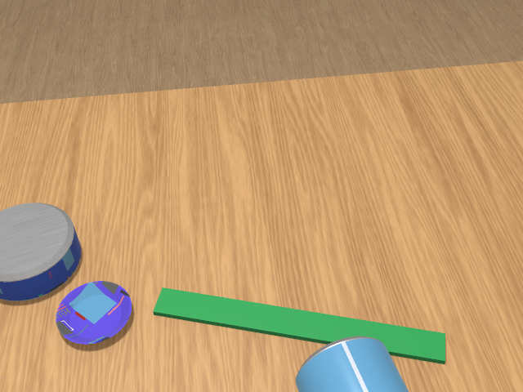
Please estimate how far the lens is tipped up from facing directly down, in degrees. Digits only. 45
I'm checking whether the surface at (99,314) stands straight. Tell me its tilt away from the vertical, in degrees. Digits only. 90
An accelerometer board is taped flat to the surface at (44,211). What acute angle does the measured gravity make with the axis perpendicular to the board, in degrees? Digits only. 0
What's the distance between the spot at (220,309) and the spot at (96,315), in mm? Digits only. 98
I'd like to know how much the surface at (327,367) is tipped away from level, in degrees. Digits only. 31
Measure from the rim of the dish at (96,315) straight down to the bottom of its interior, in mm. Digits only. 7
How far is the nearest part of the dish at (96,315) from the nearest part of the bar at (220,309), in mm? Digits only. 17
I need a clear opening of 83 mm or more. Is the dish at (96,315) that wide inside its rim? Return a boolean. false
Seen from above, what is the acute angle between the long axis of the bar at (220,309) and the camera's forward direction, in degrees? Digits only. 77
